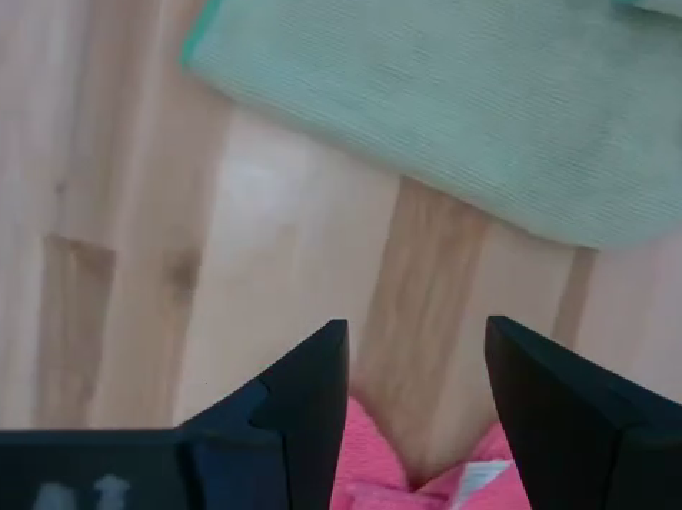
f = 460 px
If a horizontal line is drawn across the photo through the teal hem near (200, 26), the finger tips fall below it.
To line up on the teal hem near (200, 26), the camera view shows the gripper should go up.
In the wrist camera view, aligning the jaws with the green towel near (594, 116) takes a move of 93 mm right and 44 mm up.
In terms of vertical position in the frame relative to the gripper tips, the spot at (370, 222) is further up.
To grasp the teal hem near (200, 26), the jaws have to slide left.
